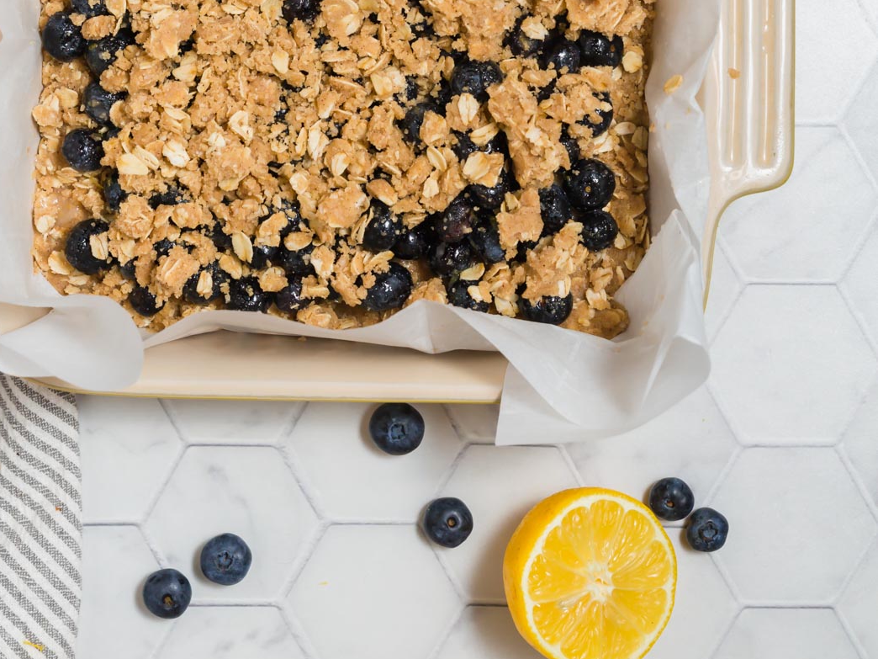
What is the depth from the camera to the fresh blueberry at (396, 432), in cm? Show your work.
Edges: (367, 429), (425, 429)
Actual size parallel to the image plane ≈ 2.0 cm
Size in pixels = 425 - 367 = 58 px
Focal length ≈ 2490 px
Distance from the camera = focal length × actual size / size in pixels = 2490 × 2.0 / 58 = 85.9 cm
